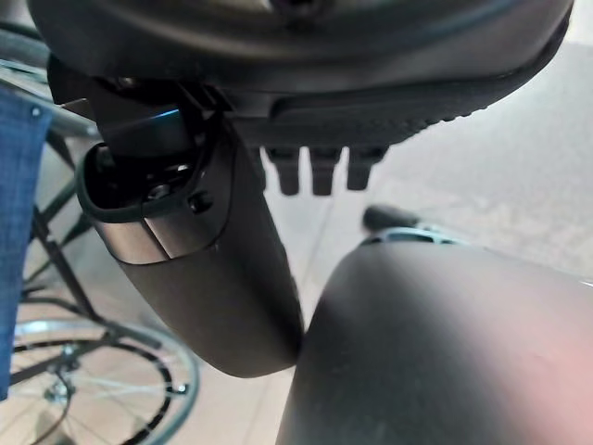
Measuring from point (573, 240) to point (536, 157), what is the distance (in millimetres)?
161

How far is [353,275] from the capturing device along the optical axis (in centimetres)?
12.8

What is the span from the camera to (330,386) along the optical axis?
0.085 meters

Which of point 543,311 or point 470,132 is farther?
point 470,132

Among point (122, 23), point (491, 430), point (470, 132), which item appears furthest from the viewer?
point (470, 132)

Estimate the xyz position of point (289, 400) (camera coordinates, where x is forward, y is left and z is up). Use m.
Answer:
(0.088, 0.002, -0.053)

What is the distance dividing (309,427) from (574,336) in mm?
101

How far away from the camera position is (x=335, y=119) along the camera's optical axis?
2.55 inches

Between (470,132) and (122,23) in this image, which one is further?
(470,132)

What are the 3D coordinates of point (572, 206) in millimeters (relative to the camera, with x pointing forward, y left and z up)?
(499, -487, 46)

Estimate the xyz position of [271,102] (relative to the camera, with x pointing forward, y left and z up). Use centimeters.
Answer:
(5.9, 0.5, 2.7)

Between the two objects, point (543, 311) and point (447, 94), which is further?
point (543, 311)

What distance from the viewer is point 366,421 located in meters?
0.073

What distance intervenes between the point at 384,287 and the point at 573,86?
64.5cm

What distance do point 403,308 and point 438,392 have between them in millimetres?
33

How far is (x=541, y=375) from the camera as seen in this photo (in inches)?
3.31

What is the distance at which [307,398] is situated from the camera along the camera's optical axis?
0.278ft

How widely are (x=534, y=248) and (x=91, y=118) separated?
0.662 meters

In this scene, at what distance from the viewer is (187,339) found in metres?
0.077

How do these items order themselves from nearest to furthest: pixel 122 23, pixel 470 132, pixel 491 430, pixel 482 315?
pixel 122 23 → pixel 491 430 → pixel 482 315 → pixel 470 132

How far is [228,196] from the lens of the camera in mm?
60

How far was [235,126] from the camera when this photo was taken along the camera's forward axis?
73 mm
